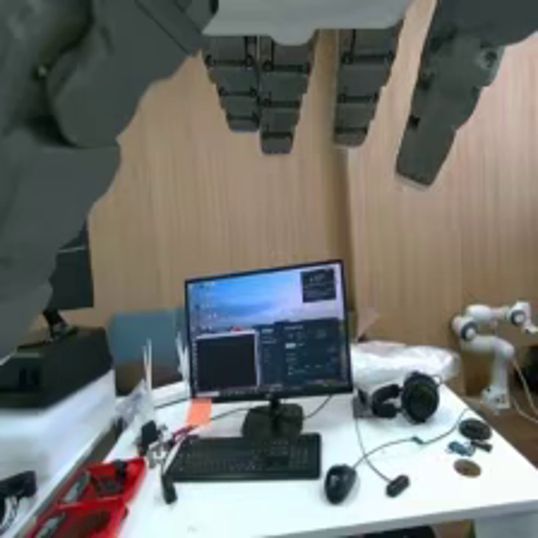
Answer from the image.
The black headset sits toward which compass direction, west or east, if this photo was taken with the camera level and looking south?

west

When swapping the black headset and the monitor, which object travels toward the left of the frame: the black headset or the monitor?

the black headset

